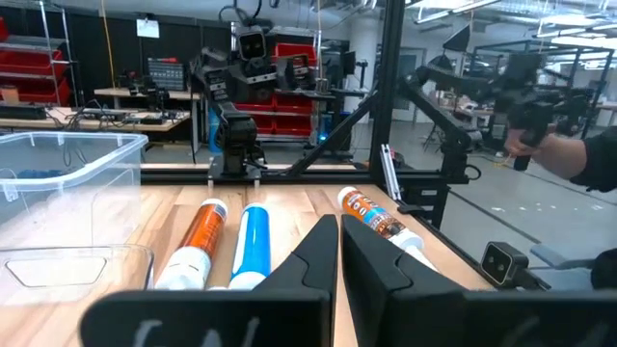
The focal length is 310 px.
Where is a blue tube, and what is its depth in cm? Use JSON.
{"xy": [252, 270], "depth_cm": 34.2}
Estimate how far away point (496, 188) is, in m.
3.735
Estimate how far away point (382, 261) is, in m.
0.070
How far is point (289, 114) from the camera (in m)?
4.199
